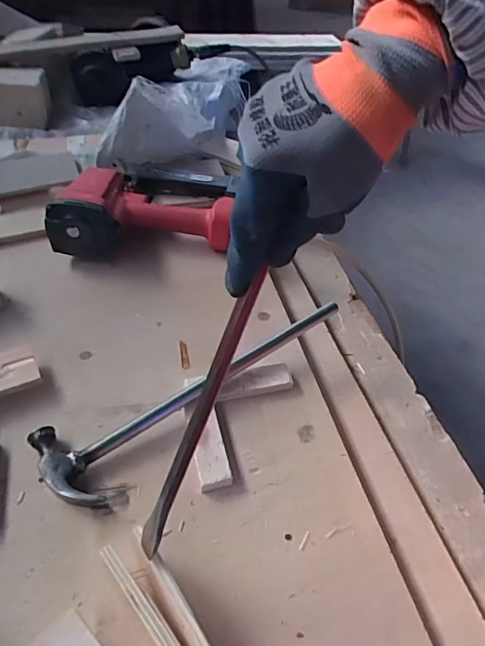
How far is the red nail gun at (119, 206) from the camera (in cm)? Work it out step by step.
Edges: (44, 213), (230, 213)
Real size across the view: about 27.5 cm
Size in the image = 230 - 44 = 186 px
Focal length: about 480 px
Distance from the camera = focal length * real size / size in the image = 480 * 27.5 / 186 = 71.0 cm
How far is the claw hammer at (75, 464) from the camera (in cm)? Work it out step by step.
Edges: (27, 443), (337, 308)
Real size across the view: about 37.5 cm
Size in the image = sqrt((337 - 27)^2 + (443 - 308)^2) = 338 px
Distance from the camera = focal length * real size / size in the image = 480 * 37.5 / 338 = 53.3 cm
